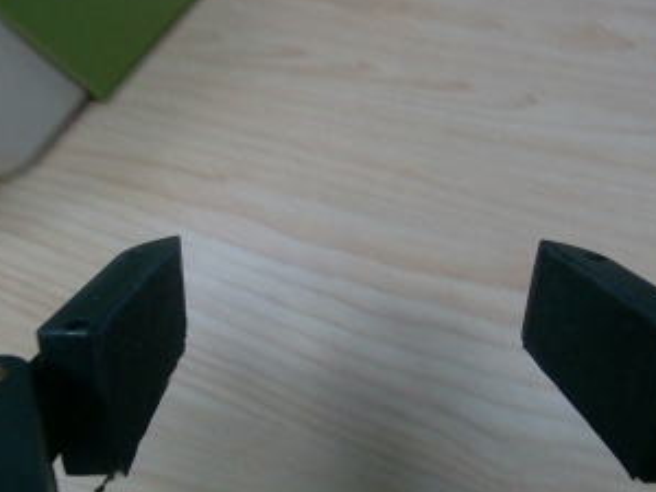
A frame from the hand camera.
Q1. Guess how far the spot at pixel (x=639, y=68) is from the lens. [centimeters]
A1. Along the camera's viewing axis, the spot at pixel (x=639, y=68) is 24.5 cm out.

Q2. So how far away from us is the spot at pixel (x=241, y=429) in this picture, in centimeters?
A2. The estimated depth of the spot at pixel (x=241, y=429) from the camera is 14.5 cm.

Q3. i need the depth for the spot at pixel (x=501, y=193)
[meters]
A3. Seen from the camera, the spot at pixel (x=501, y=193) lies at a depth of 0.198 m.

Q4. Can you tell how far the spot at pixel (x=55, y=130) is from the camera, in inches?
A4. The camera sees the spot at pixel (x=55, y=130) at a depth of 8.2 in.

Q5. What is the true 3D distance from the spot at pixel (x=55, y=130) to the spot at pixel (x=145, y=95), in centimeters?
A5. Between the spot at pixel (x=55, y=130) and the spot at pixel (x=145, y=95), the distance is 4.5 cm.

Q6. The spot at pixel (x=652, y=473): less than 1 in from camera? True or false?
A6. False

